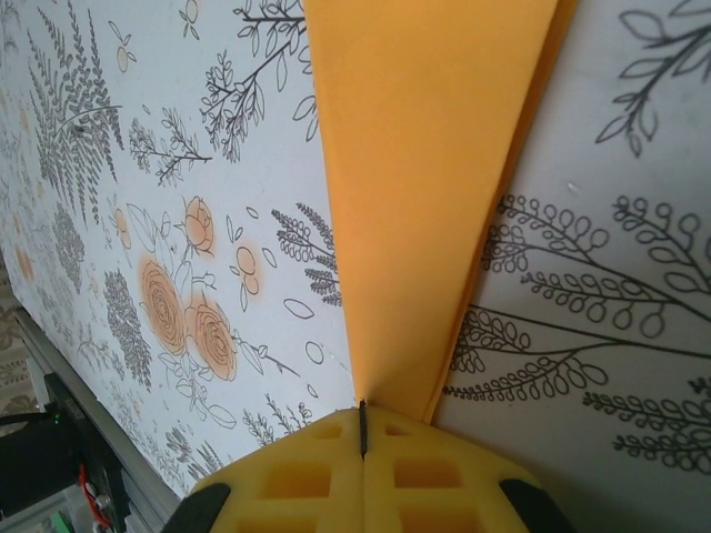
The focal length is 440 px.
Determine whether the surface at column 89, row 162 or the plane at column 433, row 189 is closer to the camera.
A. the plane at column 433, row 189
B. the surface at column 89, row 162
A
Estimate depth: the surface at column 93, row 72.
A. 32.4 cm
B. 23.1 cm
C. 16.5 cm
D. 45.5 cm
C
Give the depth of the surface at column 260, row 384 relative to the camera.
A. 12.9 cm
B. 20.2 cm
A
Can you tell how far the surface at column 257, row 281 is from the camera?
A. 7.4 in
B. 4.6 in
B
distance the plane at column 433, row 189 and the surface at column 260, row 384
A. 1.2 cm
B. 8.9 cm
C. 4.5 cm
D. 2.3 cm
B
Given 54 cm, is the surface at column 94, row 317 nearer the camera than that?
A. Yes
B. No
A
